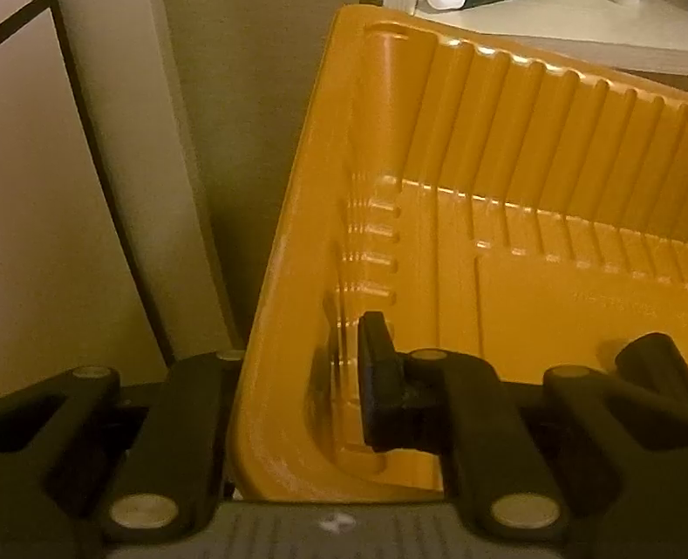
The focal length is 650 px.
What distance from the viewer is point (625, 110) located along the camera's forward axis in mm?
250

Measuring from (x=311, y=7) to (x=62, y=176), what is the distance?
0.614ft

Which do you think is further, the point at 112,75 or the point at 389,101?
the point at 112,75

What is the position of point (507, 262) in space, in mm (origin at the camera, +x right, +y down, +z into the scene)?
(64, -6, 251)

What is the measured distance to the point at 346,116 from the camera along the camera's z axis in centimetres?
18.3

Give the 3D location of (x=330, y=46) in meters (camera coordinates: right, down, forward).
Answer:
(-0.004, -0.079, 0.212)

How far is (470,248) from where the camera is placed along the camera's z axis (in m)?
0.253

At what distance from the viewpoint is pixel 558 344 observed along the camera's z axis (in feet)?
0.751

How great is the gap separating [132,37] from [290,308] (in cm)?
29.9

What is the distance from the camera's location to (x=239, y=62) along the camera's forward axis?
398mm

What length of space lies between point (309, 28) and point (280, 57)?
29 mm

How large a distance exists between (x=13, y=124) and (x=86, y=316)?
15.0 cm

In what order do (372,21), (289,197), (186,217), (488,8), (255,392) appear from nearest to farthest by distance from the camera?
(255,392), (289,197), (372,21), (488,8), (186,217)

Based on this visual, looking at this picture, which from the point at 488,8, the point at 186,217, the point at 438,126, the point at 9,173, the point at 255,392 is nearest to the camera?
the point at 255,392

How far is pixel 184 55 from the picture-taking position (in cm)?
39.8

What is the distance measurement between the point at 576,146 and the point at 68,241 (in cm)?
30.7

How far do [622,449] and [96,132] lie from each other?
1.330 ft

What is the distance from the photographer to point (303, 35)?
0.380 metres

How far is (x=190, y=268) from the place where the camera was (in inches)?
19.05

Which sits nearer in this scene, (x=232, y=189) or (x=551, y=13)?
(x=551, y=13)

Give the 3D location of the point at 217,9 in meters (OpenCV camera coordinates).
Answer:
(-0.079, -0.166, 0.372)

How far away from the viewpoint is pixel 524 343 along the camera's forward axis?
0.227 meters
